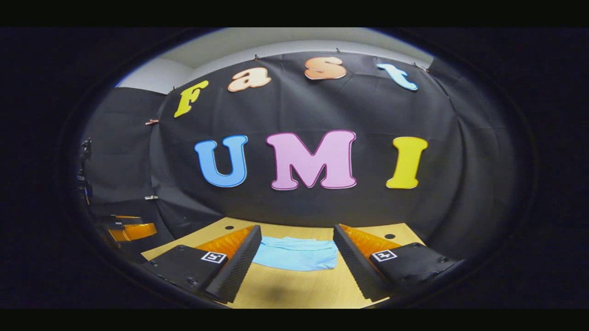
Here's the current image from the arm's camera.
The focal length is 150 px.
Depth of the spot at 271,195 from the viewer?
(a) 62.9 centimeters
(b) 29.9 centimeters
(a) 62.9 centimeters
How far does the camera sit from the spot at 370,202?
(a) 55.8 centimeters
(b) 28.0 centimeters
(a) 55.8 centimeters
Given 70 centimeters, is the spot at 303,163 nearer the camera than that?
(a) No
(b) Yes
(b) Yes
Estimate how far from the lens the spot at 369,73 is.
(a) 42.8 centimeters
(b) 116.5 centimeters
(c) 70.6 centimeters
(a) 42.8 centimeters
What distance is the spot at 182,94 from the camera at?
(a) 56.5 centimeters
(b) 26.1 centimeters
(a) 56.5 centimeters
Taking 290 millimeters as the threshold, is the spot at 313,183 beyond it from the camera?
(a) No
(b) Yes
(b) Yes
